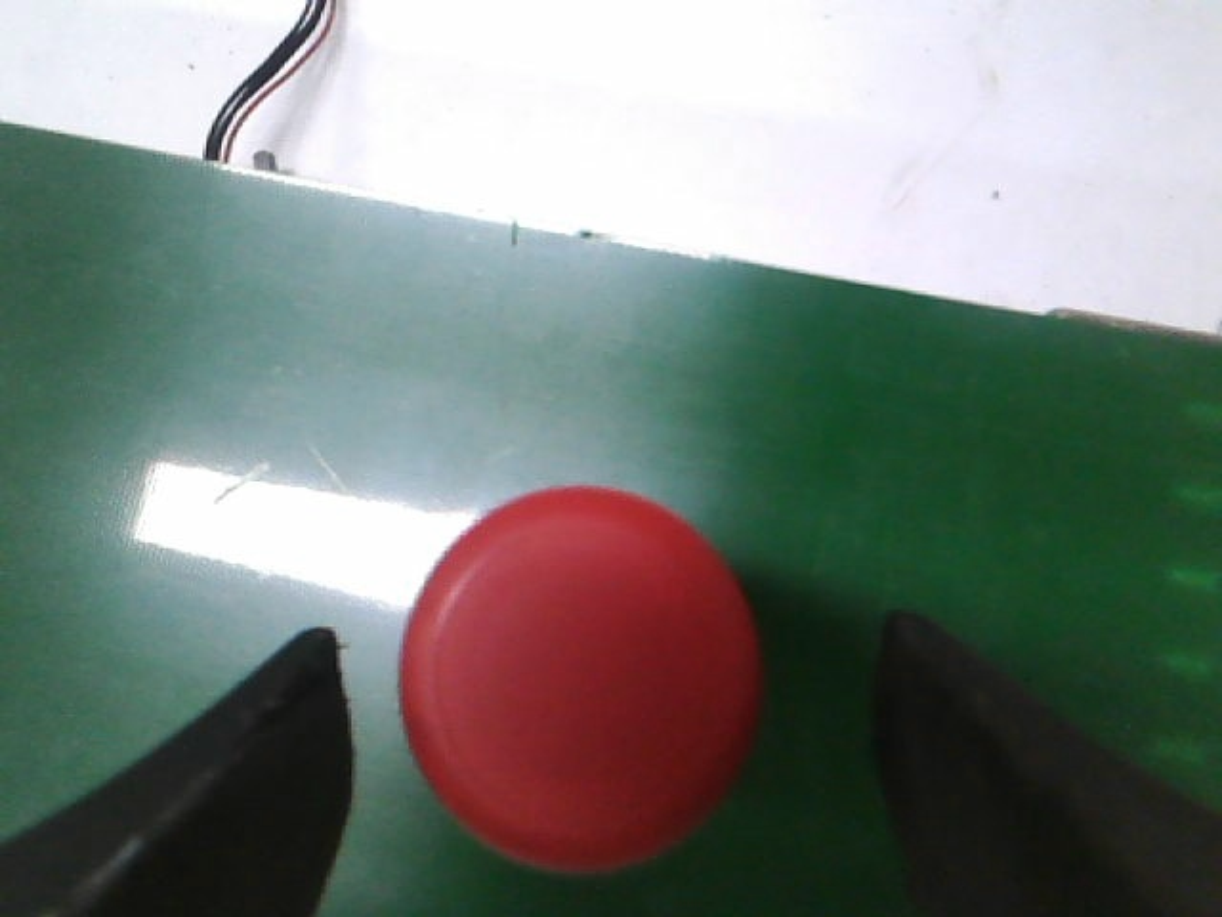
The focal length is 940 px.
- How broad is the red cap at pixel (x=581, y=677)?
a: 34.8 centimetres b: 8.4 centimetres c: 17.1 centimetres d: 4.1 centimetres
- d
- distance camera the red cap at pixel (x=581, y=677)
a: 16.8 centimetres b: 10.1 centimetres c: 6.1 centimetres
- b
